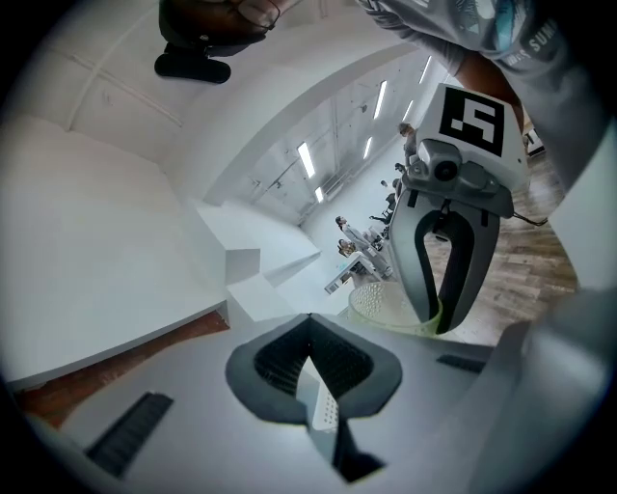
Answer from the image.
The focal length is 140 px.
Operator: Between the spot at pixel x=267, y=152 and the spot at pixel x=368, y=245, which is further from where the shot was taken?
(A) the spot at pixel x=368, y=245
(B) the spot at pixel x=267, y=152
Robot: A
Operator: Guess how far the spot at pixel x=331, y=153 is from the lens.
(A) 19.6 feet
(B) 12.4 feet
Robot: B
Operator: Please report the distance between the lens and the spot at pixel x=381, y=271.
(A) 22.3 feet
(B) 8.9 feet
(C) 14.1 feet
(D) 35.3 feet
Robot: B
